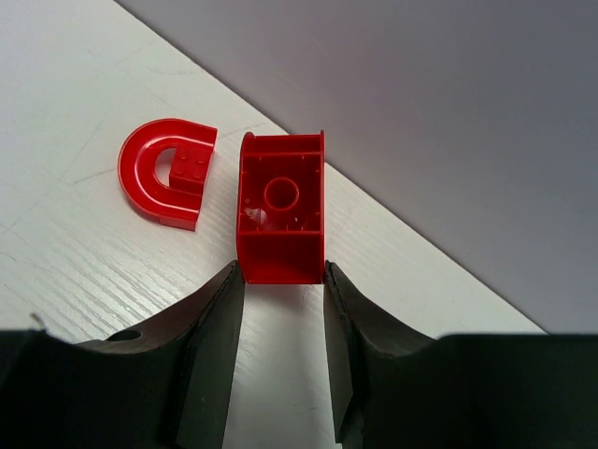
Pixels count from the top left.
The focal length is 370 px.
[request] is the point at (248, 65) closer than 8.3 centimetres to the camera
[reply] no
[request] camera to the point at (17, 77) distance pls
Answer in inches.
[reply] 7.0 inches
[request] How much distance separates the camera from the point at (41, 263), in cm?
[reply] 15.0 centimetres
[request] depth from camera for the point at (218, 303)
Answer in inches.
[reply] 3.9 inches
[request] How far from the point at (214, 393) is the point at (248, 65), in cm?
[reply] 16.8 centimetres
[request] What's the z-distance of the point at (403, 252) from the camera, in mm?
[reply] 205 millimetres
